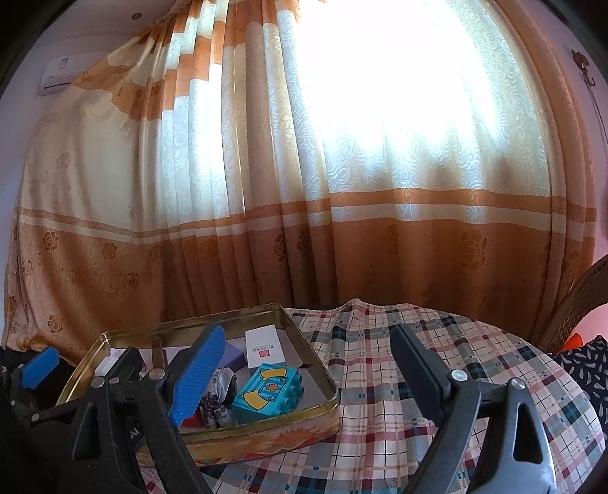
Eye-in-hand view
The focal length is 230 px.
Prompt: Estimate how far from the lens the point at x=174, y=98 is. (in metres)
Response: 0.821m or so.

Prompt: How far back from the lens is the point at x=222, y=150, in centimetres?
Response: The point at x=222, y=150 sits about 71.5cm away.

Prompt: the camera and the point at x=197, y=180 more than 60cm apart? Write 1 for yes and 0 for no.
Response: 1

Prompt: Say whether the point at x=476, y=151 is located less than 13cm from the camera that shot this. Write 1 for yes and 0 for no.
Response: 0

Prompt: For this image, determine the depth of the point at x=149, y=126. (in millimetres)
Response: 926mm from the camera.

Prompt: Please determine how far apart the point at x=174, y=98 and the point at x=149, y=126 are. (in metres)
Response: roughly 0.249m

